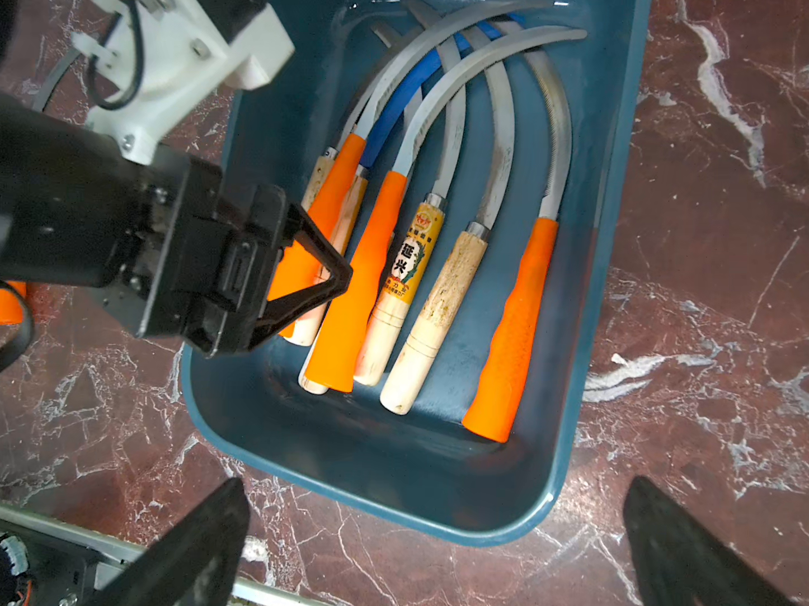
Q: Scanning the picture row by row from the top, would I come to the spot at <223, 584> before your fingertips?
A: No.
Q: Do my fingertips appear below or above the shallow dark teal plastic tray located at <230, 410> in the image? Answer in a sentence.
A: In the image, the fingertips are below the shallow dark teal plastic tray located at <230, 410>.
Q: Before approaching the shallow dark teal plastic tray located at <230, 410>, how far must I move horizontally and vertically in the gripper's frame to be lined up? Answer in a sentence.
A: You'd move 14.2 centimetres left and 10.4 centimetres down.
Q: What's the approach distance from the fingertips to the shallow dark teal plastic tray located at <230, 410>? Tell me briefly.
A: 13.4 centimetres from the fingertips.
